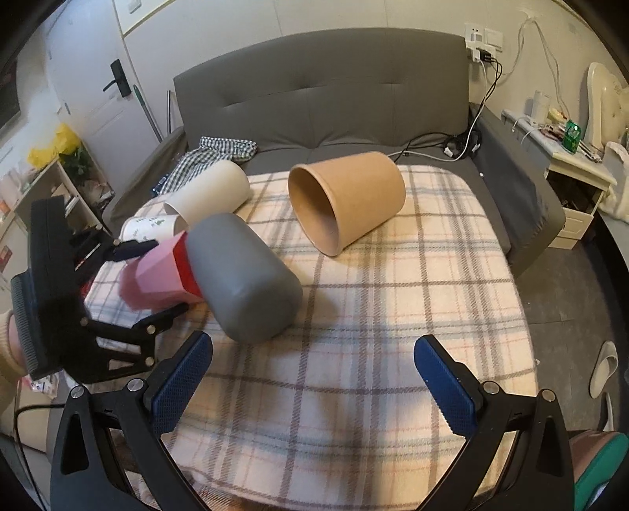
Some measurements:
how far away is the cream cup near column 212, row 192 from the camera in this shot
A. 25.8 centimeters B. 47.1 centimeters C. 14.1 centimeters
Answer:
A.
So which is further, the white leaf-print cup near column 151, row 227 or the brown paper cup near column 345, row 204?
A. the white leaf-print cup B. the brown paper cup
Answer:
A.
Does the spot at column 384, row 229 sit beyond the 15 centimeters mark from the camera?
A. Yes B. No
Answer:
A.
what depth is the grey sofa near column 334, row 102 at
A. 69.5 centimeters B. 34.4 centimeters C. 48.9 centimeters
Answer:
A.
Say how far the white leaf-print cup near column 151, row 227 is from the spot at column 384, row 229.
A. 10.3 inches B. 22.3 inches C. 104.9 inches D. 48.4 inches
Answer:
A.
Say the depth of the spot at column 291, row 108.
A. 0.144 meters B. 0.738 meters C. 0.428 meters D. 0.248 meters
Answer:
B.
